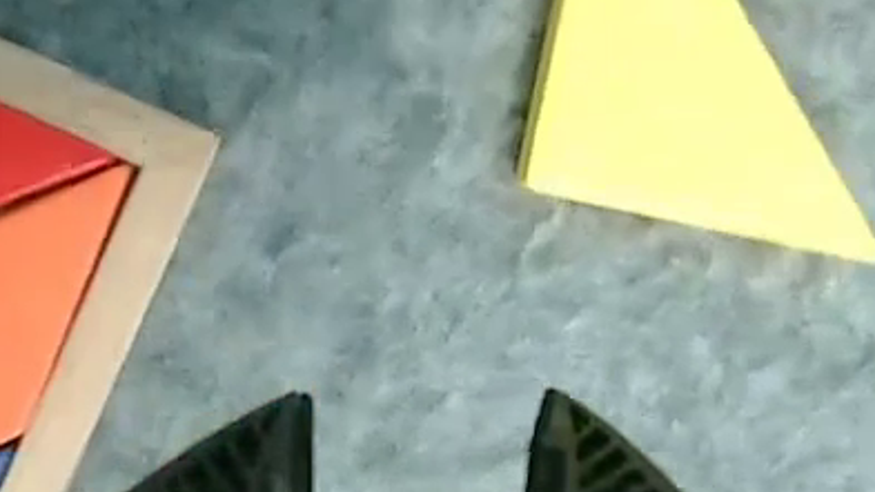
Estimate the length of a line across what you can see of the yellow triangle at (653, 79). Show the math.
Physical size ≈ 4.8 cm
Edges: (519, 157), (748, 24)
Size in the image = √((748 − 519)² + (157 − 24)²) = 265 px
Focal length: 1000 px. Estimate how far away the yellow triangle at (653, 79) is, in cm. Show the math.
Distance = focal length × physical size / size in the image = 1000 × 4.8 / 265 = 18.1 cm
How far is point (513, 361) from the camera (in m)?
0.190
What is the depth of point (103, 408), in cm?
18.2
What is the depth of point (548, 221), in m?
0.189
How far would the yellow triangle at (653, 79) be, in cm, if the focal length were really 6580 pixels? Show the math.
Distance = focal length × physical size / size in the image = 6580 × 4.8 / 265 = 119.2 cm
